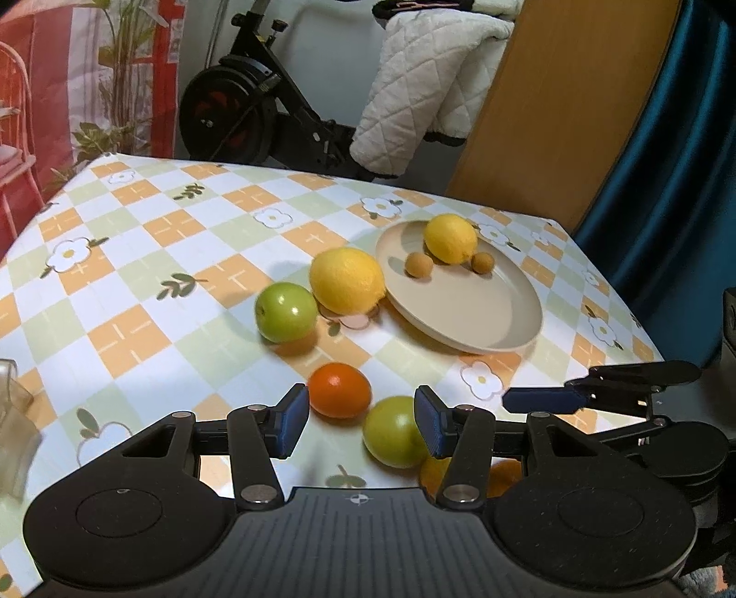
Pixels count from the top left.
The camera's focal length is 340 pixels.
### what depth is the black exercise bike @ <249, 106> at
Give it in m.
It's about 0.983 m away.

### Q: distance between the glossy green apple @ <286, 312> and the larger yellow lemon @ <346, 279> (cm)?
Approximately 5.5 cm.

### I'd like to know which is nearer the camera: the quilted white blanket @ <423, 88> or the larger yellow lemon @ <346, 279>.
Going with the larger yellow lemon.

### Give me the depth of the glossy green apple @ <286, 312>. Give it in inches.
Maybe 9.2 in.

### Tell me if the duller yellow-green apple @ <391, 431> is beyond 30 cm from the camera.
No

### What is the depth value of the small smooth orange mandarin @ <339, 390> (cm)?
The camera is 20.9 cm from the small smooth orange mandarin @ <339, 390>.

